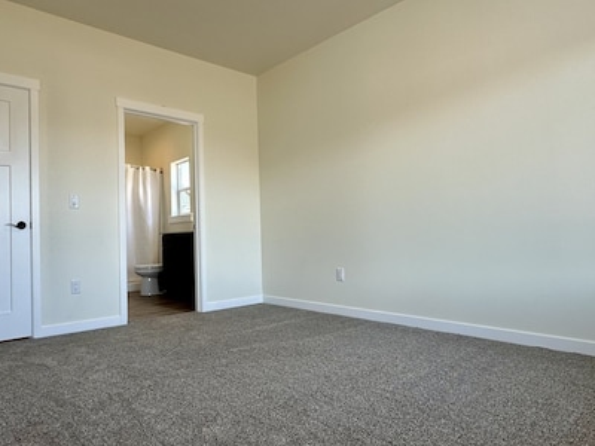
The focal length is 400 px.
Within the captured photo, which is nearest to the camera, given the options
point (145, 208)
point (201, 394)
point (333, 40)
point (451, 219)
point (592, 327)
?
point (201, 394)

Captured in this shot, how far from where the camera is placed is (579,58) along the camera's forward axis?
249 centimetres

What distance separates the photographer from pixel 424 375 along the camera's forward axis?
2.10m

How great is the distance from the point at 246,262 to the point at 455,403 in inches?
112

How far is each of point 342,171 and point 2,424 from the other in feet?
9.76

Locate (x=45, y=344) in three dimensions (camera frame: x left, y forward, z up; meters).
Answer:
(1.77, 2.62, -0.85)

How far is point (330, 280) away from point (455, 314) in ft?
3.72

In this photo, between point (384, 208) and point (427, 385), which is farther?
point (384, 208)

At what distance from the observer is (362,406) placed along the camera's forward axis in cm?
169

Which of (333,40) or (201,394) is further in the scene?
(333,40)

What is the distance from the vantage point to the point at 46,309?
2854 mm

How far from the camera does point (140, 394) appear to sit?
175 centimetres

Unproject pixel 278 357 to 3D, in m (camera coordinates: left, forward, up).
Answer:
(0.12, 2.38, -0.79)

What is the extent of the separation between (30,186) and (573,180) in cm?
357

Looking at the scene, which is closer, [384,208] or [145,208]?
[384,208]

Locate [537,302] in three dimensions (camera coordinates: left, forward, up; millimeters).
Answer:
(-1434, 2649, -486)

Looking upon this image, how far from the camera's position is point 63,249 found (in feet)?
9.75

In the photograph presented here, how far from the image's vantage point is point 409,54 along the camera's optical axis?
321 cm

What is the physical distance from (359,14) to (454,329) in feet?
8.36

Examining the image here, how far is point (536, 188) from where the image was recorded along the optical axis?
2637 millimetres

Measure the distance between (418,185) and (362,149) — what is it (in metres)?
0.61

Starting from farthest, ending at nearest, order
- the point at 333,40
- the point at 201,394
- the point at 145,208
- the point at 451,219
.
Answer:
the point at 145,208
the point at 333,40
the point at 451,219
the point at 201,394

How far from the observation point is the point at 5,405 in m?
1.59
